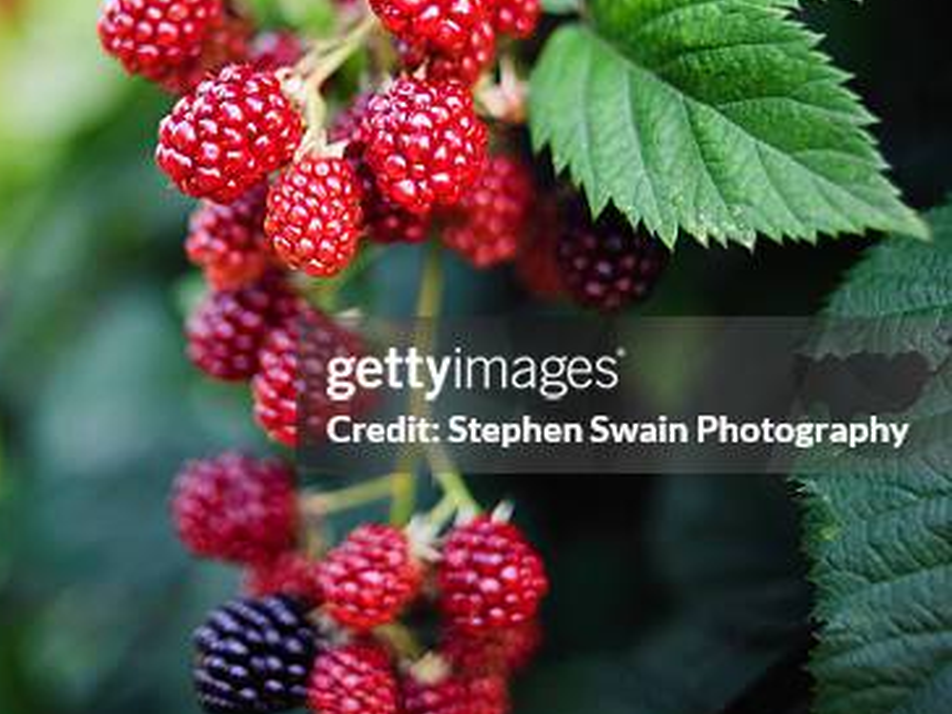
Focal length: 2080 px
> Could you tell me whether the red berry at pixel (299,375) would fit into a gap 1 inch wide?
yes
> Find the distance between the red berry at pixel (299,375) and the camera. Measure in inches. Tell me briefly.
In this image, the depth of the red berry at pixel (299,375) is roughly 10.5 inches.
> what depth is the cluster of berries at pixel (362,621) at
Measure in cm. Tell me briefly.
The cluster of berries at pixel (362,621) is at a depth of 26.1 centimeters.
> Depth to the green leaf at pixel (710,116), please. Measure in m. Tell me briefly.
The depth of the green leaf at pixel (710,116) is 0.244 meters.
